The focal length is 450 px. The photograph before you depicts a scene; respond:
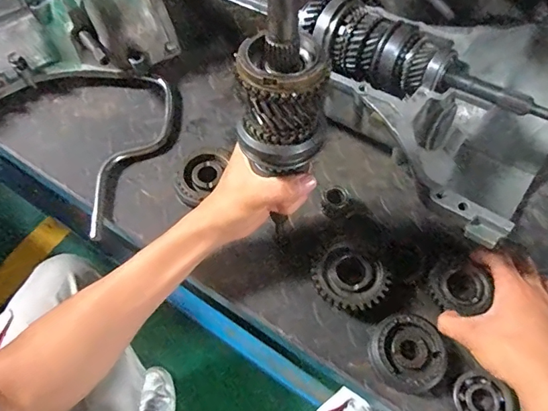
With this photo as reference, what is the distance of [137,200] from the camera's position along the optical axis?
51.8 centimetres

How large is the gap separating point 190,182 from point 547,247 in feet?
1.34

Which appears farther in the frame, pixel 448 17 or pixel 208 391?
pixel 208 391

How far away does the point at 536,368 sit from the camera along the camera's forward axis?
0.33 m

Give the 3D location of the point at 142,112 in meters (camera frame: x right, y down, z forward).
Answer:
(-0.174, -0.123, 0.590)

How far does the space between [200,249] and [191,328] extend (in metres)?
0.75

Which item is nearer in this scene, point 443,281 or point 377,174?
point 443,281

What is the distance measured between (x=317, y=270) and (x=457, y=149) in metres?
0.24

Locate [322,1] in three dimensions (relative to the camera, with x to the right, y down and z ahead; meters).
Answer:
(0.053, -0.223, 0.482)

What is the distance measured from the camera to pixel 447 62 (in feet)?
1.46

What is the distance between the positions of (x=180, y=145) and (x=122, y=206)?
0.347 ft

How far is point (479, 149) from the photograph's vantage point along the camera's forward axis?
547 millimetres

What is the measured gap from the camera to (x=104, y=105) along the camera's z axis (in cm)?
58.8

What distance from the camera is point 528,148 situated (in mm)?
539

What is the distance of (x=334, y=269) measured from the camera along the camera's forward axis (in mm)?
458

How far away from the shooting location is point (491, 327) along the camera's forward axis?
0.37 meters

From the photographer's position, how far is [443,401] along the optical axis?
0.42 meters

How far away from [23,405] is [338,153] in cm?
41.1

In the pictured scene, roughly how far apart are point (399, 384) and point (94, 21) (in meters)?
0.53

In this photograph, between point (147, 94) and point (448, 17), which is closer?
point (448, 17)

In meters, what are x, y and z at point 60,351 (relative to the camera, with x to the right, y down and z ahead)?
(-0.191, 0.131, 0.406)

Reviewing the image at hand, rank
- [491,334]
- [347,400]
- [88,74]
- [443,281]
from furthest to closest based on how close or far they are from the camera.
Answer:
[347,400] → [88,74] → [443,281] → [491,334]

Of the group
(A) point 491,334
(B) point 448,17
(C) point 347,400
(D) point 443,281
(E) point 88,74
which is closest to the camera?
(A) point 491,334
